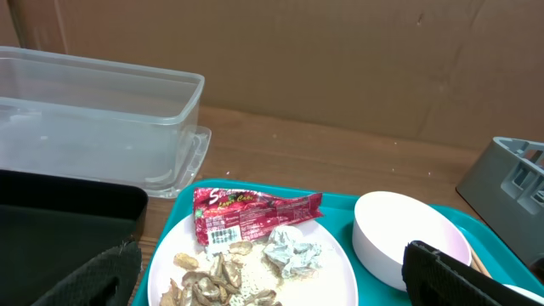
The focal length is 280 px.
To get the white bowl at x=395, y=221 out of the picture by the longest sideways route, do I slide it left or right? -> Left
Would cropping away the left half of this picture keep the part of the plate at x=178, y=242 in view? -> No
